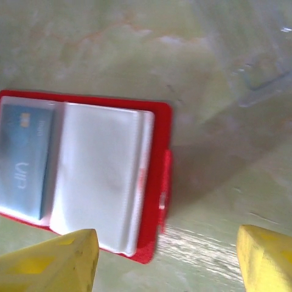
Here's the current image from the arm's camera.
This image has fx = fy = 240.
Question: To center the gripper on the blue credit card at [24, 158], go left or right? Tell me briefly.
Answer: Left, I think.

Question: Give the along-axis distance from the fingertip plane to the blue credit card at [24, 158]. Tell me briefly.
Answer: 3.7 inches from the fingertips.

